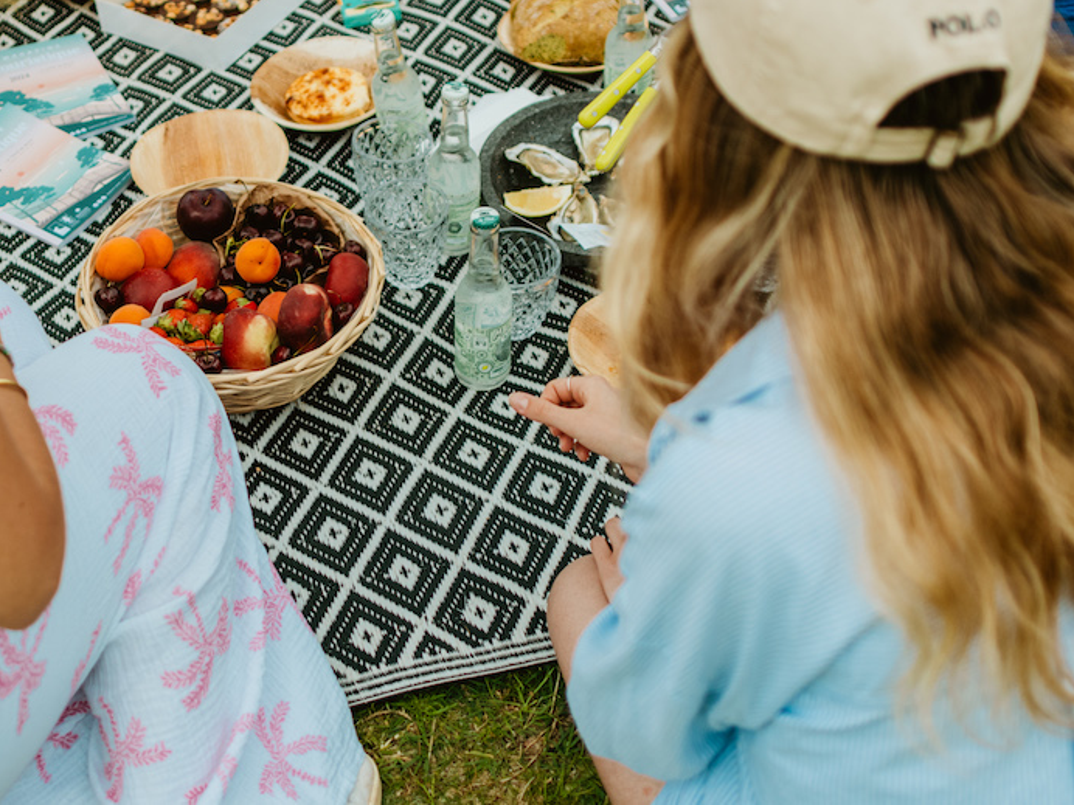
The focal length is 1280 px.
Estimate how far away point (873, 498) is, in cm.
70.1
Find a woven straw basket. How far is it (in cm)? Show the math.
Position in the image: (292, 368)
Opposite edges: (112, 225), (357, 337)
Size in pixels = √((357 − 112)² + (337 − 225)²) = 269 px
Real size ≈ 26.4 cm
Depth = focal length × real size ÷ size in pixels = 1280 × 26.4 ÷ 269 = 125.6 cm
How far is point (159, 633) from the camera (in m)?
0.956
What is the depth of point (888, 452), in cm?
70.4
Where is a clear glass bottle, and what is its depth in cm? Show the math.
Position in the image: (483, 309)
Opposite edges: (481, 390), (485, 207)
Size in pixels = √((485 − 481)² + (390 − 207)²) = 183 px
Real size ≈ 18.2 cm
Depth = focal length × real size ÷ size in pixels = 1280 × 18.2 ÷ 183 = 127.3 cm
